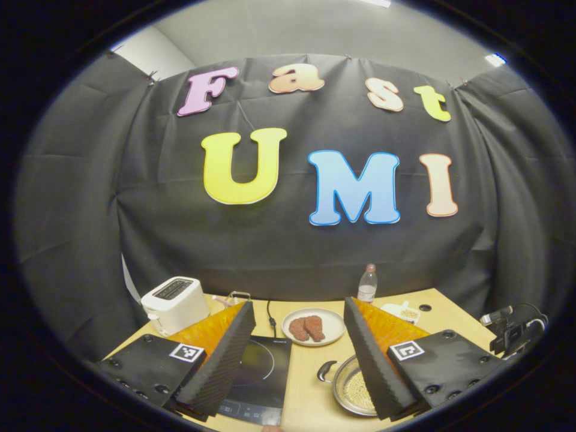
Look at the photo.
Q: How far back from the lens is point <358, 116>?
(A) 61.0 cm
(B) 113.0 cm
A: A
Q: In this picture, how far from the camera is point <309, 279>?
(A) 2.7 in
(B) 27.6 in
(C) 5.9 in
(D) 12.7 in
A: B
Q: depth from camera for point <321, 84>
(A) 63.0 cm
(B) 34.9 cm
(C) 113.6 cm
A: A
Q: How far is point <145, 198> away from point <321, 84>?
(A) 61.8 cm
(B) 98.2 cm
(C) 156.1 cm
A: B
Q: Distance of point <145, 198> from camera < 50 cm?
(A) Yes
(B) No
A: B
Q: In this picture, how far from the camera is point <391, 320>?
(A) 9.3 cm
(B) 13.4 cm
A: A
